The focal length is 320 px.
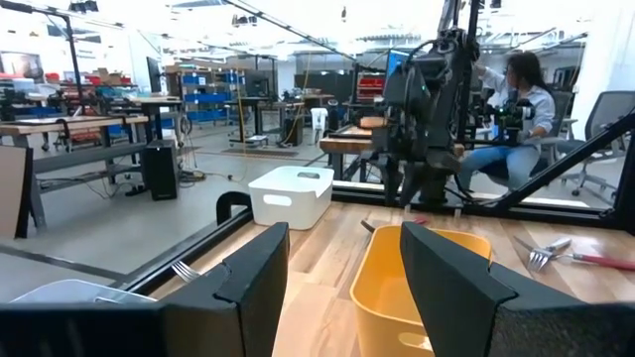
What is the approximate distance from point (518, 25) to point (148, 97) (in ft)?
17.003

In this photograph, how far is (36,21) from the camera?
12.551 feet

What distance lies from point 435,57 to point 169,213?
3052 millimetres

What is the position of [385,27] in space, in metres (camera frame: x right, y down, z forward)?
(0.955, -2.229, 4.632)

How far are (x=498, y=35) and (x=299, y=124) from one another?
10.798 feet

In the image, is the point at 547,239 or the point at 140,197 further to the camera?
the point at 140,197

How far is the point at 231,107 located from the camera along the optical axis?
18.222 feet

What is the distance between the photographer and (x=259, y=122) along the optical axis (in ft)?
18.468

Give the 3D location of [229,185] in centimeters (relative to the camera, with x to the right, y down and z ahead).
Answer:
(-110.3, 5.9, 395.0)

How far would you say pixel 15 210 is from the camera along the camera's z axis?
254.8 centimetres

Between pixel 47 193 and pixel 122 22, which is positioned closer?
pixel 47 193

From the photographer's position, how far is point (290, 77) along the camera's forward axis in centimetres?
515.6

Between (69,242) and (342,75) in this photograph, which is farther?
(342,75)

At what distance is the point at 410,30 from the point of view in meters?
4.593

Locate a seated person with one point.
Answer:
(542, 107)

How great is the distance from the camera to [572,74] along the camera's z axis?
15.194 ft

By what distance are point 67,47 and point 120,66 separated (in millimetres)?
596

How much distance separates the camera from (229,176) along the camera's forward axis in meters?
4.185
